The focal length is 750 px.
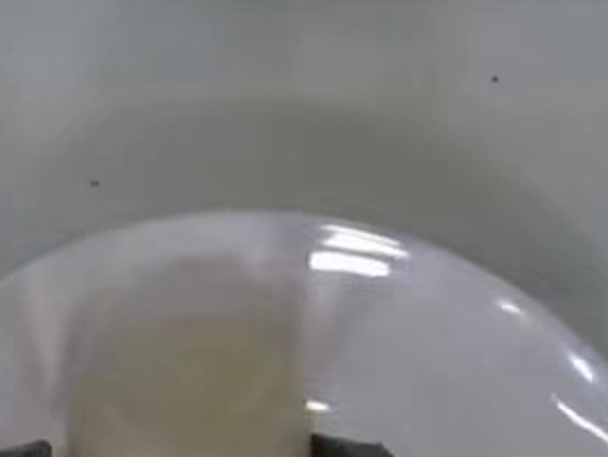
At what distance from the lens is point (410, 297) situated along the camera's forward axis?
25.3cm

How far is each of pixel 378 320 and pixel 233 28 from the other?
117 millimetres

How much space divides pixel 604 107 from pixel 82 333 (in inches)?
8.17

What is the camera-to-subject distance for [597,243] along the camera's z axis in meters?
0.292

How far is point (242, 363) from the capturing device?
0.245 metres

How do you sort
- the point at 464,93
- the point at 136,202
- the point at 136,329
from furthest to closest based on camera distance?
the point at 464,93, the point at 136,202, the point at 136,329

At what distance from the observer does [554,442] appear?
262mm

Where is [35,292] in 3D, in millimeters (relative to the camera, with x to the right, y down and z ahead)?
(-83, 20, 220)

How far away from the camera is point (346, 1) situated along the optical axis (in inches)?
11.39

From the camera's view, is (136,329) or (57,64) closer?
(136,329)

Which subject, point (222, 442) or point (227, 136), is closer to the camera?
point (222, 442)

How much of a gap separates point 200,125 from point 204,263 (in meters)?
0.057

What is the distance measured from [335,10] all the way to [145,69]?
0.073m

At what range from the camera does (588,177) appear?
0.296m

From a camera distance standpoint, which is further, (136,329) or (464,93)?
(464,93)

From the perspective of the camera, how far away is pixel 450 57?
0.293 m

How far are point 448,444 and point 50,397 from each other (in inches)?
5.28

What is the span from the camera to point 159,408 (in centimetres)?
23.7

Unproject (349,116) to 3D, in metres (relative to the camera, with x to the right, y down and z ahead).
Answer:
(0.015, -0.040, 0.281)

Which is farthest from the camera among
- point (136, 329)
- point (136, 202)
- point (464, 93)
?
point (464, 93)

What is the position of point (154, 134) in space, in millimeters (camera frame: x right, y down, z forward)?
(-54, -33, 264)

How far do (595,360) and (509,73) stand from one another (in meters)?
0.108

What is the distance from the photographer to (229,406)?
243mm
